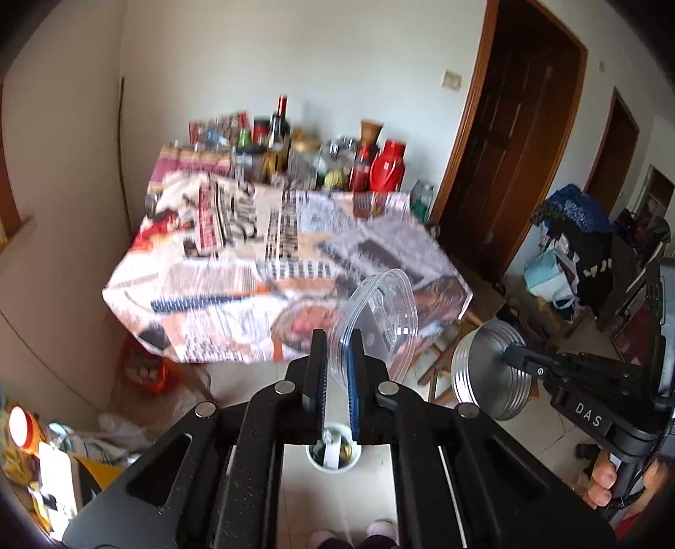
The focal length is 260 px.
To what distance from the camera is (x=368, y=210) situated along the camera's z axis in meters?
0.732

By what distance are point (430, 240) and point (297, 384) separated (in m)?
0.644

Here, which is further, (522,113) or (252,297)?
(522,113)

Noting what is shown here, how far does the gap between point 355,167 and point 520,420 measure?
1491mm

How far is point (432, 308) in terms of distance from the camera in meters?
0.499

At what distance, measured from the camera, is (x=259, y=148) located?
2.063 ft

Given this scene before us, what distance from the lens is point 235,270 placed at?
18.31 inches

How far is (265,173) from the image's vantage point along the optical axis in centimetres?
72.1

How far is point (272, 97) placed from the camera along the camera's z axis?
2.628ft

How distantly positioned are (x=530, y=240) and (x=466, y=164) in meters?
0.804

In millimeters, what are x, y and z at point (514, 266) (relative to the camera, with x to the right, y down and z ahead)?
(1320, -42, 1613)

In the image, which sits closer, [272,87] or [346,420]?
[272,87]

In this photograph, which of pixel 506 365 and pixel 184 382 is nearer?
pixel 506 365

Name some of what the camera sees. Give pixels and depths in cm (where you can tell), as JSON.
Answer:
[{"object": "clear plastic container lid", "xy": [379, 316]}, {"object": "white bin", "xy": [333, 454], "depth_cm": 72.0}]

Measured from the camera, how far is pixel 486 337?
0.161 metres

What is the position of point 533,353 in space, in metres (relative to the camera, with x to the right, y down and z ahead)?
(0.141, 0.059, 0.141)

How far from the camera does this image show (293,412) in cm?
7.2

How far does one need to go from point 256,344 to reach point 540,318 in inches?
68.90
